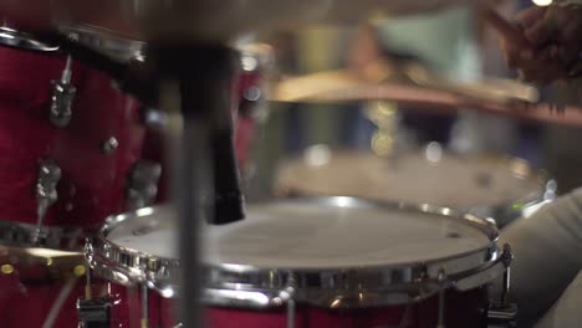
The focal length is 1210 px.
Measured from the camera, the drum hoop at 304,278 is 40 inches away.
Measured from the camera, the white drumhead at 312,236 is 46 inches away.
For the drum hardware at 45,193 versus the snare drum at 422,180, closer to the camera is the drum hardware.
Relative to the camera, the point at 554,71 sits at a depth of 49 inches.
